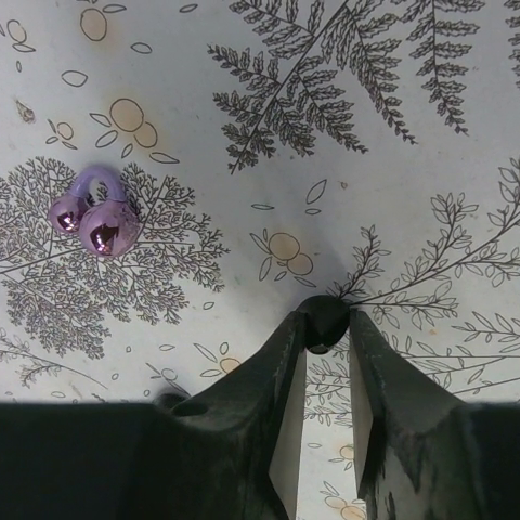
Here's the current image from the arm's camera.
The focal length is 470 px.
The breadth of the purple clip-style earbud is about 3cm.
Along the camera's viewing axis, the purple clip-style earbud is 14cm out.
